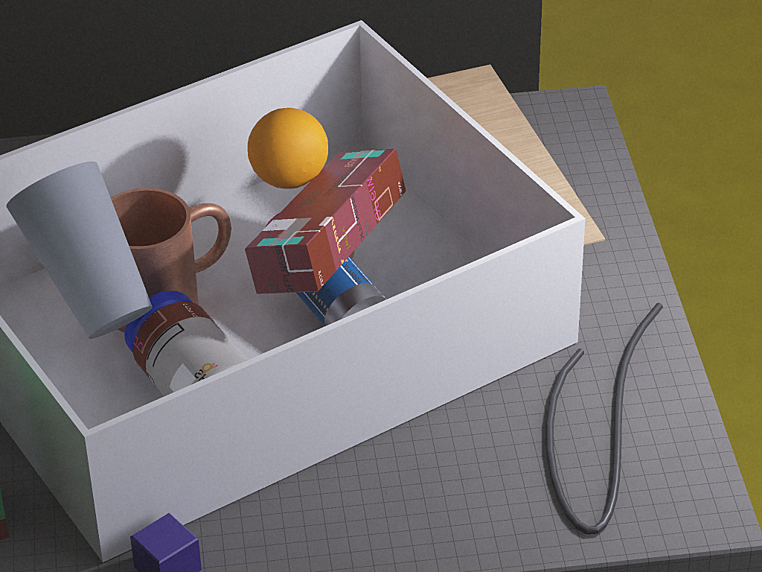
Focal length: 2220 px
Input: Is the spot at column 22, row 394 nearer the camera than the spot at column 293, row 33 is? Return a boolean.
Output: True
Input: Is the spot at column 721, row 73 nearer the camera than the cup at column 82, row 247 is? Return a boolean.
Output: False
Input: For this photo, is the cube at column 165, row 547 or the spot at column 582, row 288 closer to the camera?
Output: The cube at column 165, row 547
Input: From the camera, how far is the box at column 325, row 222, in metres?
Output: 1.58m
Input: So is the spot at column 19, row 175 further from the camera than 1m, would you say? Return a boolean.
Output: True
Input: Where along the depth axis is the spot at column 211, row 205, counting from the camera, in metres?
Output: 1.67m
Input: Kindly provide the distance between the cup at column 82, row 247 and the spot at column 356, row 222. Give it in metres.
Output: 0.20m
Input: What's the z-distance of the spot at column 356, row 222 from the camera, in metres?
Output: 1.63m
